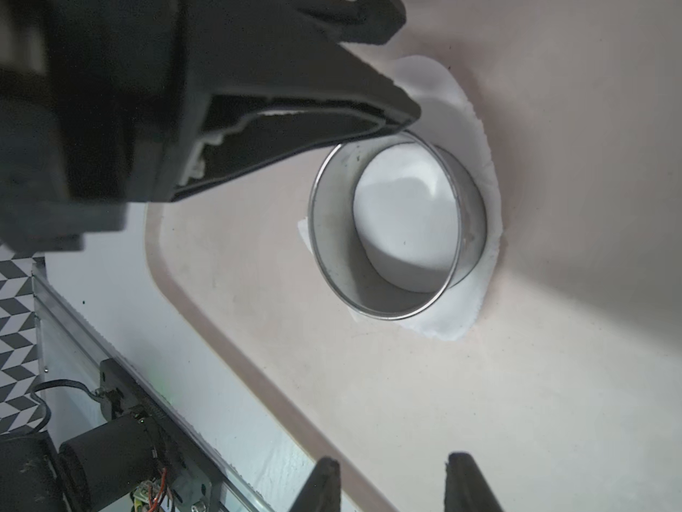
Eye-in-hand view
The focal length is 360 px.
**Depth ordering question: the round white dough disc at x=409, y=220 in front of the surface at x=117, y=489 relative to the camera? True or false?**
True.

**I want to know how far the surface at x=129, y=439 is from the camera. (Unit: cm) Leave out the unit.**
34.0

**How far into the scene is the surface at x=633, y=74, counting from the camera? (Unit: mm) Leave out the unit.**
113

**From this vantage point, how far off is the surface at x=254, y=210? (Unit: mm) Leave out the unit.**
226

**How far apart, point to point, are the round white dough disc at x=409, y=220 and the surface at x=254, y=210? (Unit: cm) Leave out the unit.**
10.7

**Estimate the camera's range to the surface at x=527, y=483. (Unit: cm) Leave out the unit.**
15.4

